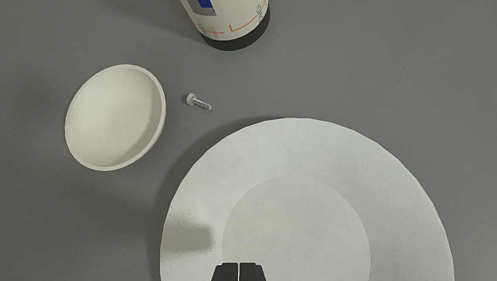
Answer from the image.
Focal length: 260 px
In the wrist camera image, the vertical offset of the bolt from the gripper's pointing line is 10.1 cm up.
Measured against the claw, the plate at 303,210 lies right.
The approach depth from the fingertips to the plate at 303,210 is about 4.2 cm.
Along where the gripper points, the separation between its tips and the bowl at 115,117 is 9.7 cm.
